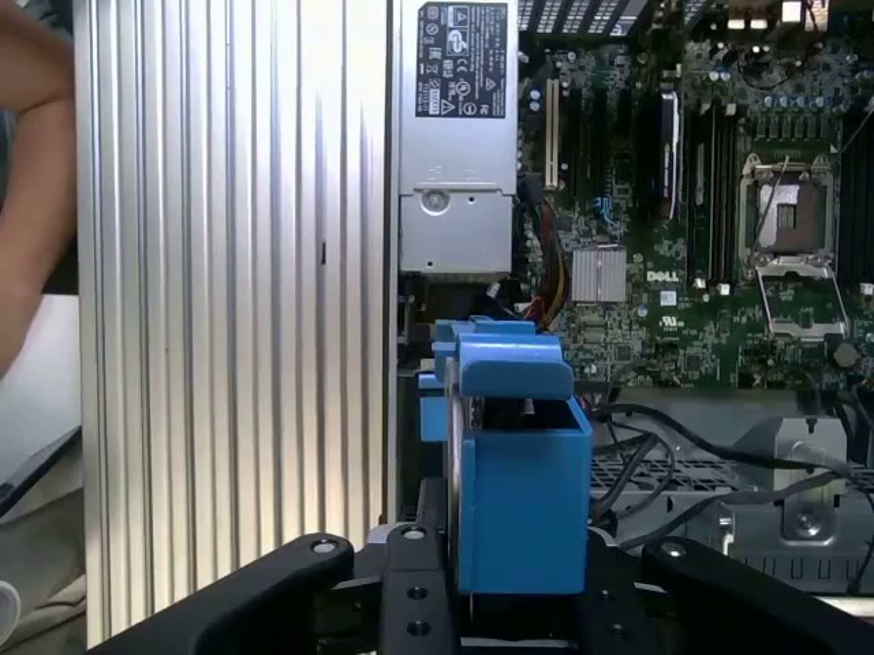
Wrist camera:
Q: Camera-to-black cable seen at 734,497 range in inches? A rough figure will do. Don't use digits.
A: Thirteen inches
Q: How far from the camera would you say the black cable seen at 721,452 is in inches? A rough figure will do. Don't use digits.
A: Sixteen inches
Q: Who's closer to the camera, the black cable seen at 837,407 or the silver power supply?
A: The silver power supply
